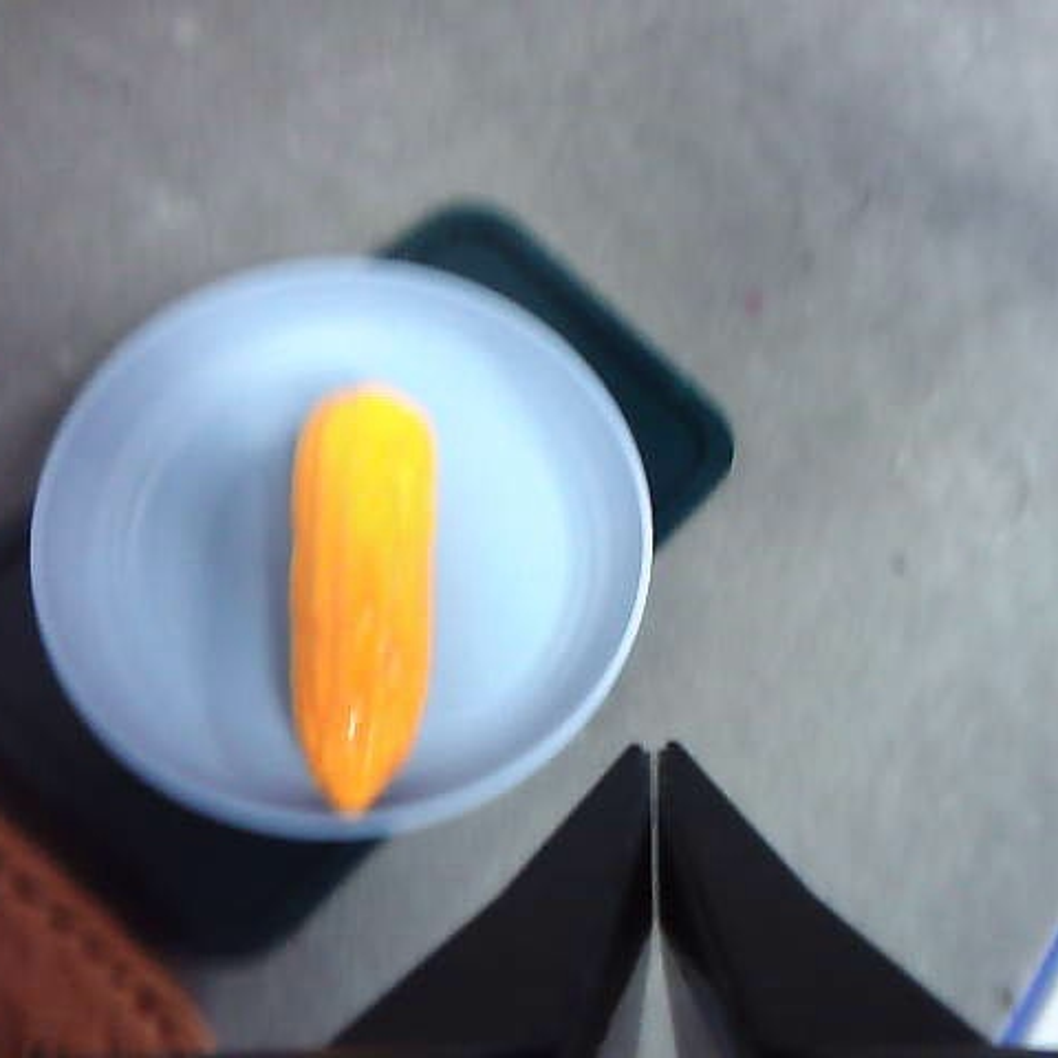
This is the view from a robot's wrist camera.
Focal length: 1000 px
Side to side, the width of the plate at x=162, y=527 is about 20cm.
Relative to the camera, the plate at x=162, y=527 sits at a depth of 35cm.
